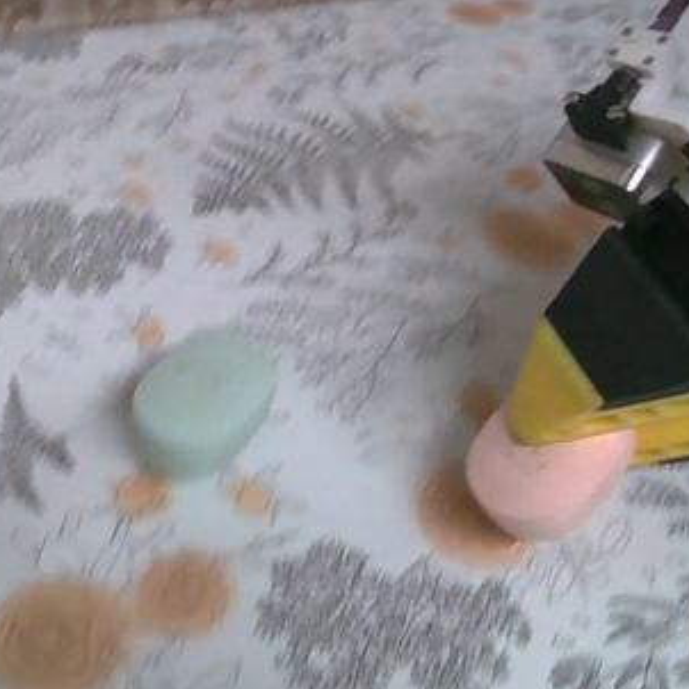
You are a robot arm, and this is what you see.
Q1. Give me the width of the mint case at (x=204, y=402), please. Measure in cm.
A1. About 4.2 centimetres across.

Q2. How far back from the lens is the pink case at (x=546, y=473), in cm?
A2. Looks like 28.2 centimetres.

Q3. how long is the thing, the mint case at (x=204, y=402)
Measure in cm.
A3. Somewhere around 6.1 centimetres.

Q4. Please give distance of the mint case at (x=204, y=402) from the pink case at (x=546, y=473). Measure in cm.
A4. They're about 11.4 centimetres apart.

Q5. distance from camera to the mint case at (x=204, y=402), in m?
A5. It's about 0.305 metres away.

